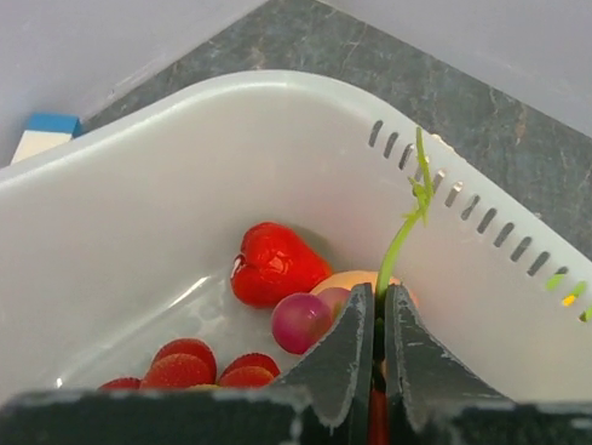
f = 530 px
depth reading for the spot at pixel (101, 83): 483 millimeters
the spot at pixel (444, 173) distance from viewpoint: 280 millimeters
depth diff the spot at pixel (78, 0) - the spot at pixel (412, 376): 341 millimeters
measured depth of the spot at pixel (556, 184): 484 millimeters
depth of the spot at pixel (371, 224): 340 millimeters
